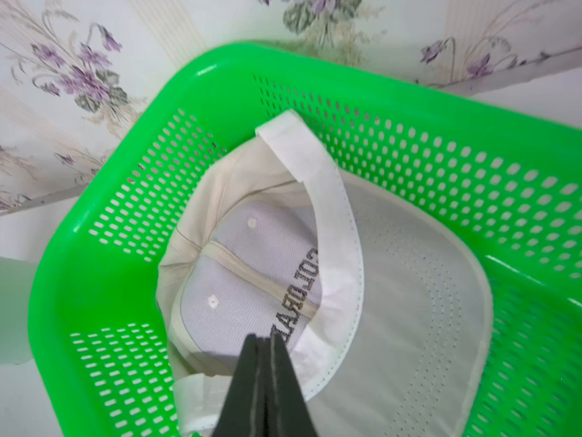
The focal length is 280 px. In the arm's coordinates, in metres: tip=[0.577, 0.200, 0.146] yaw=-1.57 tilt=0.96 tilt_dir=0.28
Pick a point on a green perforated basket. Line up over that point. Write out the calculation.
Green perforated basket: at (544, 192)
Where the gripper would land: (317, 341)
Offset right in the image ≈ 0.126 m
Offset up in the image ≈ 0.066 m
Image right, in the arm's axes = (cos(yaw), sin(yaw)) = (cos(-1.57), sin(-1.57)) = (0.001, -1.000)
Image up, in the arm's axes = (-sin(yaw), cos(yaw)) = (1.000, 0.001)
Move = offset right × image right + offset up × image up = 0.126 × (0.001, -1.000) + 0.066 × (1.000, 0.001) = (0.066, -0.126) m
Target = tip + move = (0.577, 0.200) + (0.066, -0.126) = (0.643, 0.074) m
Distance to move = √(0.066² + (-0.126)²) = 0.142 m
Lined up to begin with (within 0.02 m)? 0.142 ≥ 0.02, so no
